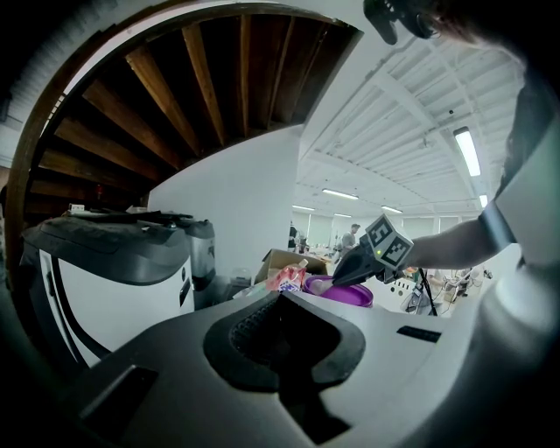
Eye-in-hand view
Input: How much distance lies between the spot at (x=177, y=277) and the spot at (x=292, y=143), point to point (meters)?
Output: 1.746 meters
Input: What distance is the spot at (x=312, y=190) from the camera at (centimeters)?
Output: 394.5 centimeters
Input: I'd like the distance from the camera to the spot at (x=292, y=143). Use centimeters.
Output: 151.2 centimeters
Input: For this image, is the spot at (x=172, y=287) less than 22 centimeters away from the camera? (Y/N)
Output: N
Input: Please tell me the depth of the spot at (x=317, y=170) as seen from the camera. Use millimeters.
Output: 2868 millimeters
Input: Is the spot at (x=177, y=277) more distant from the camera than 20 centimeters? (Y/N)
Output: Y
